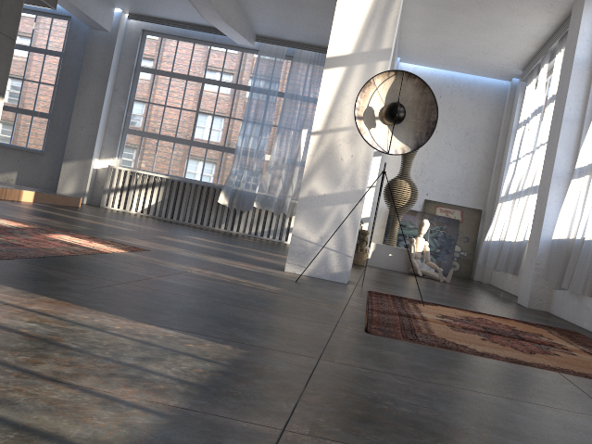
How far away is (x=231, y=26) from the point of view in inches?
553

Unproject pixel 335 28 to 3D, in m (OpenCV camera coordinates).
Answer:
(0.37, -1.80, 7.57)

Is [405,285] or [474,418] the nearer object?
[474,418]

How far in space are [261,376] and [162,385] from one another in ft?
1.40

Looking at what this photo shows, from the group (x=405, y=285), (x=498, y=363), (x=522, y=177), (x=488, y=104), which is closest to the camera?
(x=498, y=363)

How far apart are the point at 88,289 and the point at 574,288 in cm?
493

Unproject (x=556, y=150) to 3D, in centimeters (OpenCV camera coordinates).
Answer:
(301, -83, 940)

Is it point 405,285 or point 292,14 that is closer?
point 405,285

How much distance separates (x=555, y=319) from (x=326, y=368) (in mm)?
5945

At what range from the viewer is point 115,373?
2.17 m

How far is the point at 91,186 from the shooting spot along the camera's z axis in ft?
55.3

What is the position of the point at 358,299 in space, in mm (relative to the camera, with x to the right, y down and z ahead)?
(453, 565, 5968)

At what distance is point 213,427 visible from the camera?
1.82 m

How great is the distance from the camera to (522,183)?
12.5 m

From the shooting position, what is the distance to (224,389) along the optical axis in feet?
7.27

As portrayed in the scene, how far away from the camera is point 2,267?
392 centimetres

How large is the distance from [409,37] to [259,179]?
158 inches

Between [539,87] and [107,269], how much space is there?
975 centimetres

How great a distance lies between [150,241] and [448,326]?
3.92 m

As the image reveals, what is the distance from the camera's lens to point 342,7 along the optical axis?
7.57 meters

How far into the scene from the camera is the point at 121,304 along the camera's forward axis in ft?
11.3

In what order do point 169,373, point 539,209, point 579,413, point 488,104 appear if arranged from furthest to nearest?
point 488,104 → point 539,209 → point 579,413 → point 169,373

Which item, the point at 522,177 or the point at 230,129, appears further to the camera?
the point at 230,129
